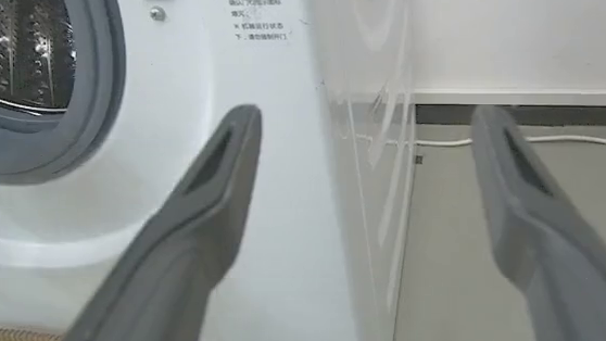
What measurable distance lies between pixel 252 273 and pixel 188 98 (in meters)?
0.148

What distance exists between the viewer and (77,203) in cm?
46.0

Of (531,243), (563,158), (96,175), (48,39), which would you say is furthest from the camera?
(563,158)

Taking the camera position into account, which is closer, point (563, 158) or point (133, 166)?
point (133, 166)

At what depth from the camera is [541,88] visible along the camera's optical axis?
0.826 meters

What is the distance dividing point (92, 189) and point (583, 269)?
0.425 m

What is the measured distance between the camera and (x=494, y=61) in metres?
0.819

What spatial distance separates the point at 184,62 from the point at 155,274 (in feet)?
0.907

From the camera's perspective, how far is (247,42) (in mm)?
291

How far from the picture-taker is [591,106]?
81.3 centimetres

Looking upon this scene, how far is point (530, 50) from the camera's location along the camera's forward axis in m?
0.789

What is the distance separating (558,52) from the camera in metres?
0.778

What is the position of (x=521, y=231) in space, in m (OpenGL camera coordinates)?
(0.034, -0.010, -0.083)

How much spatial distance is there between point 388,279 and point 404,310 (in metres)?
0.108

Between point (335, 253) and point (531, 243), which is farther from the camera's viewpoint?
point (335, 253)

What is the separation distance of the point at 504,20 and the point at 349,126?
1.747 feet

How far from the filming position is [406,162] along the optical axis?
76.0cm

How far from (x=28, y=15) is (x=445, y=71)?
59.9 cm

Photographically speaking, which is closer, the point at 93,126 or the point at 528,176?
the point at 528,176

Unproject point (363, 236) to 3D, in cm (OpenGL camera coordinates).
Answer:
(4.8, -5.2, -43.9)

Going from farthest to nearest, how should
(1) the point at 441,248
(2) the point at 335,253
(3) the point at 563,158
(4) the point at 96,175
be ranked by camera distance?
(3) the point at 563,158 > (1) the point at 441,248 > (4) the point at 96,175 > (2) the point at 335,253

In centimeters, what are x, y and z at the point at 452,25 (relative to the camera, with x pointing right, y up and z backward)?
(23.3, 22.7, -79.9)

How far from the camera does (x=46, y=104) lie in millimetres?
555
